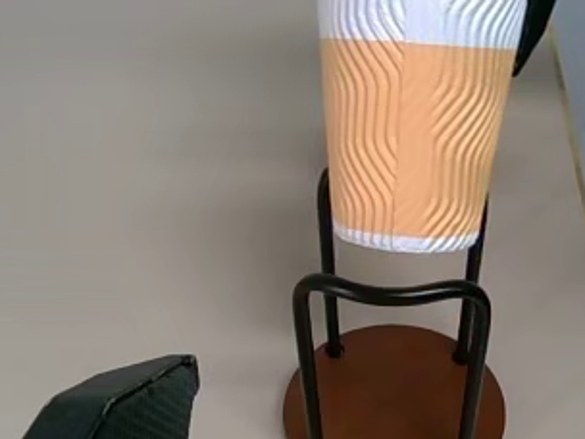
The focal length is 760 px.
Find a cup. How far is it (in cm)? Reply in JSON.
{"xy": [416, 51], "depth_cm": 23.9}
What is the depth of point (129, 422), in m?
0.080
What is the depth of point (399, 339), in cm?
38.9
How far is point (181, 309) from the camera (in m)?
0.409
